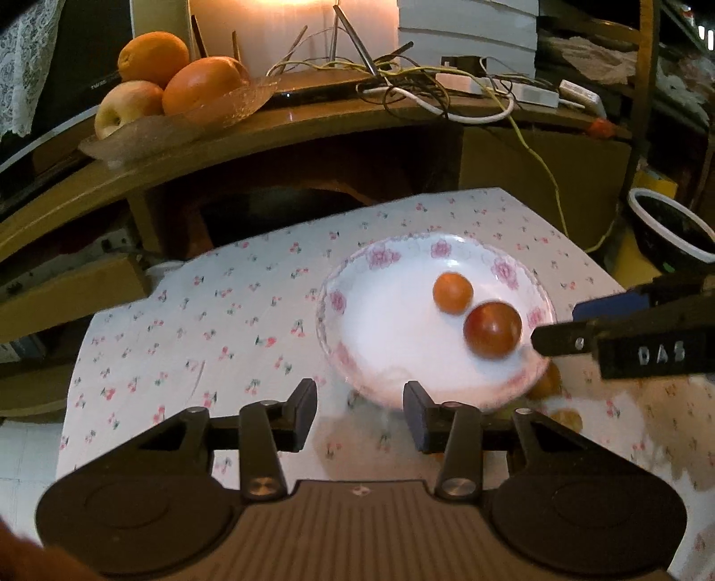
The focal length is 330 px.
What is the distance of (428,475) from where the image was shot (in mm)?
183

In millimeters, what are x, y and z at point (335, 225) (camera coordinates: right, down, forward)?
(-28, -97, 373)

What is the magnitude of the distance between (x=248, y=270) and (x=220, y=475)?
0.209 m

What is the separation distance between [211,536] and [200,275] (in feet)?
1.078

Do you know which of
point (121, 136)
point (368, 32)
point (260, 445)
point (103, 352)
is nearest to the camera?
point (260, 445)

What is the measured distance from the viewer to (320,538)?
0.143ft

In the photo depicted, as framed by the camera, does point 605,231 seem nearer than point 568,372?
No

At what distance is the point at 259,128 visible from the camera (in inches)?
11.01

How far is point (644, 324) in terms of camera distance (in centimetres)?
9.0

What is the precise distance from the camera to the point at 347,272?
0.901 ft

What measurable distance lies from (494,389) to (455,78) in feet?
1.832

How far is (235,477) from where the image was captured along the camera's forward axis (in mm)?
183

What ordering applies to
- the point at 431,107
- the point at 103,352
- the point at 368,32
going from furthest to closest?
the point at 368,32 > the point at 431,107 > the point at 103,352

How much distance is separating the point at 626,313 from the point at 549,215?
0.406 meters

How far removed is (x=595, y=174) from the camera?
1.499 ft

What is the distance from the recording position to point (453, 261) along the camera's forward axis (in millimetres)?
294

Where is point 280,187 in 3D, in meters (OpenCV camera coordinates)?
(-0.099, -0.153, 0.387)

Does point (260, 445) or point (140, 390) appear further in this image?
point (140, 390)

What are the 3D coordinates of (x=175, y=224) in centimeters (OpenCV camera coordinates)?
(-22.6, -10.5, 35.4)

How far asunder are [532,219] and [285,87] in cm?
37.2

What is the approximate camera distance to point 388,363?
0.235m

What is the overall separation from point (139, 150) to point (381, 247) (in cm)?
25.3

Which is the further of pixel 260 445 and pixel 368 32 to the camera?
pixel 368 32
